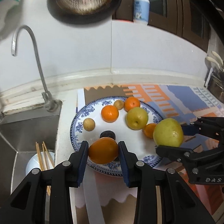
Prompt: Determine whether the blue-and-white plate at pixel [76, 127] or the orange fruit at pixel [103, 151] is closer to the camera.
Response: The orange fruit.

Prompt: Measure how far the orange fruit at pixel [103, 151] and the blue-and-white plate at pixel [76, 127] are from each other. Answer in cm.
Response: 13.5 cm.

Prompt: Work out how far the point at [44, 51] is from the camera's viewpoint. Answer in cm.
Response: 25.7 cm.

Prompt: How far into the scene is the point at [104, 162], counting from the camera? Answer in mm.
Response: 104 mm.

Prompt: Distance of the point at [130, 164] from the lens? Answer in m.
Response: 0.074 m.

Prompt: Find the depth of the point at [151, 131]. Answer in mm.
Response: 202 mm.

